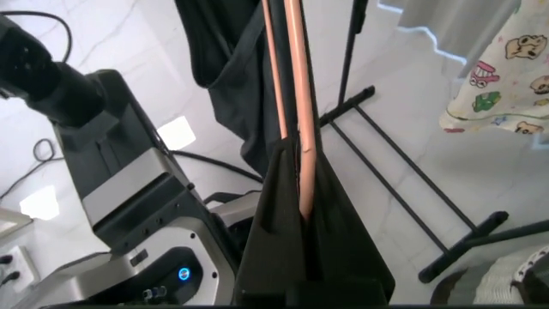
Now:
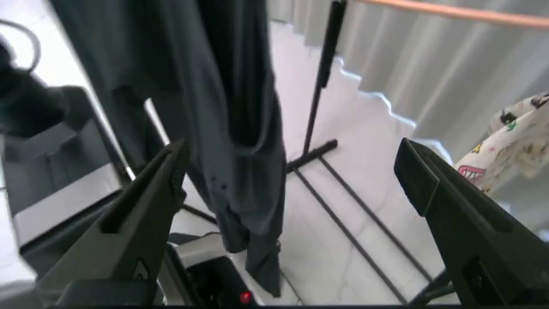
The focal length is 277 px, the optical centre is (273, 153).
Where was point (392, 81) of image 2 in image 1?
[439, 13]
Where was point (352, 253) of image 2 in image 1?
[392, 203]
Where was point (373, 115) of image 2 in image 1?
[415, 54]
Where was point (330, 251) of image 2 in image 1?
[368, 202]
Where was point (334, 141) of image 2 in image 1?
[371, 87]
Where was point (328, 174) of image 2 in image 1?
[366, 124]
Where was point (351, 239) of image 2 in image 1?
[390, 189]
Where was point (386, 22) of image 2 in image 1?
out of view
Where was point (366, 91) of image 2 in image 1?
[408, 26]
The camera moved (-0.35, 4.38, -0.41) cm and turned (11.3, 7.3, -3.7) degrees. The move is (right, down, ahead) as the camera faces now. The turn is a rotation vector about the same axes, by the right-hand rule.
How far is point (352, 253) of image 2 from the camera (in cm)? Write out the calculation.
Match in image 1: (392, 203)
Lens distortion: small
With the camera's turn undone = (392, 203) rotated by (-11.3, -7.3, 3.7) degrees = (352, 265)
Disparity in y = 265 - 253 = 12 px
Pixels from centre = 265 - 153 = 112 px
Depth = (focal length * move down - pixels from centre * move ahead) / disparity = (277 * 4.38 - 112 * (-0.41)) / 12 = (1213.26 - (-45.92)) / 12 = 1259.18 / 12 = 104.9 cm
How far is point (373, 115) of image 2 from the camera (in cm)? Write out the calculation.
Match in image 1: (415, 54)
Lens distortion: small
With the camera's turn undone = (415, 54) rotated by (-11.3, -7.3, 3.7) degrees = (372, 123)
Disparity in y = 123 - 115 = 8 px, too small to triangulate
Depth by eye ~ 150.4 cm
